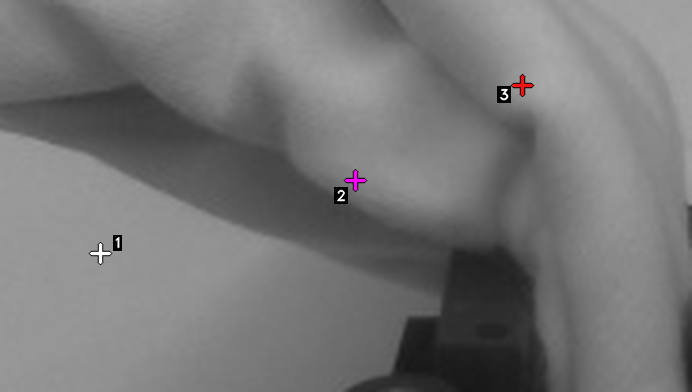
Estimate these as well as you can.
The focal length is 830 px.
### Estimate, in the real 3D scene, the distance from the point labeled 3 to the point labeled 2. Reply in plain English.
Straight-line distance, the point labeled 3 to the point labeled 2: 2.2 centimeters.

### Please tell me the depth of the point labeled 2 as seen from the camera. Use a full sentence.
The camera's distance to the point labeled 2 comes out to 9.1 centimeters.

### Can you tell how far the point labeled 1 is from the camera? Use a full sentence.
The range from the camera to the point labeled 1 is 22.7 centimeters.

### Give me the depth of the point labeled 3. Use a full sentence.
Along the camera's viewing axis, the point labeled 3 is 8.0 centimeters out.

